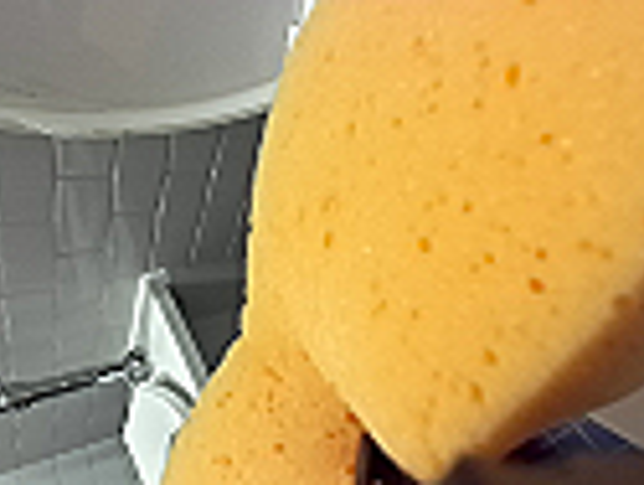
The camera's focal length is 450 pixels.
[request] the depth at the spot at [157, 229]? Answer in a sentence.
[reply] Relative to the camera, the spot at [157, 229] sits at a depth of 31.3 in.
[request] How far is the spot at [255, 126] from me, looking through this camera? Answer in a sentence.
[reply] By my estimate, the spot at [255, 126] is 29.3 in from the camera.
[request] How far back from the lens is the spot at [208, 157]? Answer in a sentence.
[reply] The depth of the spot at [208, 157] is 29.3 in.
[request] From this vantage point, how far off is the spot at [203, 198]? Answer in a sentence.
[reply] The scene depth at the spot at [203, 198] is 31.4 in.
